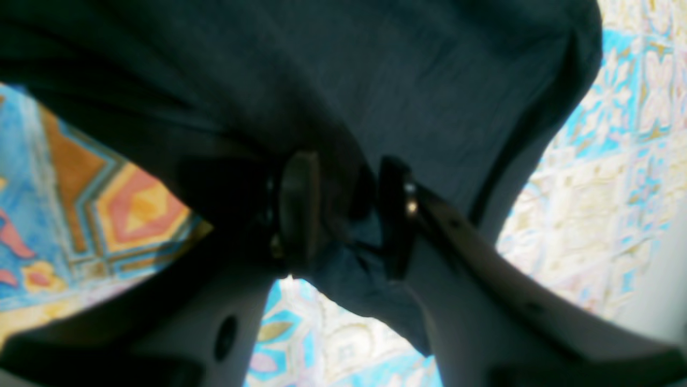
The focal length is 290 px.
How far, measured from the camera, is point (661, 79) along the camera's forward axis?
0.23m

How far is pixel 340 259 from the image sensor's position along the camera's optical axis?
0.13 metres

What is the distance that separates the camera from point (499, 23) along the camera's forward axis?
0.15 m

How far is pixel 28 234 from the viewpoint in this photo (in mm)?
96

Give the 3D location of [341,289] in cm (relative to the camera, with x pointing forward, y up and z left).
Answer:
(13.3, -4.3, 0.1)

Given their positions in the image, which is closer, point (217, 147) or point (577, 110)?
point (217, 147)

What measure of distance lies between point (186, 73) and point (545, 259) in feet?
0.83

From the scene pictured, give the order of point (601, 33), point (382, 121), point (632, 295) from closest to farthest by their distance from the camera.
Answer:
point (382, 121), point (601, 33), point (632, 295)

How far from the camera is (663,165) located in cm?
26.6

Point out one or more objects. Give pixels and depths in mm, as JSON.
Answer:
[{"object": "t-shirt", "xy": [376, 64], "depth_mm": 131}]

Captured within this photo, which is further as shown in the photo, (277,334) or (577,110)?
(577,110)

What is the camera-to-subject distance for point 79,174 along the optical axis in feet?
0.32

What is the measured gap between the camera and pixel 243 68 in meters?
0.10

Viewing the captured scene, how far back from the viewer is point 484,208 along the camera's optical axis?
0.569 ft

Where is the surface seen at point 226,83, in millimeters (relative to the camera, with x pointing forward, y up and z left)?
(99, 37, 39)

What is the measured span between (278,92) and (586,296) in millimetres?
313

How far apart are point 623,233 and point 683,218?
130 millimetres

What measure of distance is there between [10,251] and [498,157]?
0.726ft
